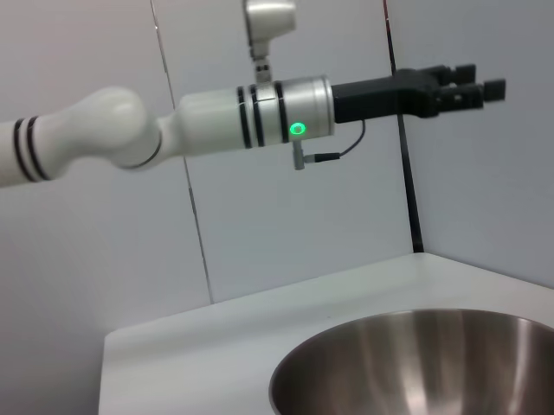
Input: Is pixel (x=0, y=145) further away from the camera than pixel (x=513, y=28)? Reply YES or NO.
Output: NO
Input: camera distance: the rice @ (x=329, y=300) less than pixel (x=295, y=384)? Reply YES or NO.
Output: This photo doesn't show any rice.
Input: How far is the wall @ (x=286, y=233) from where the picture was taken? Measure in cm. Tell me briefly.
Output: Maybe 93.1 centimetres.
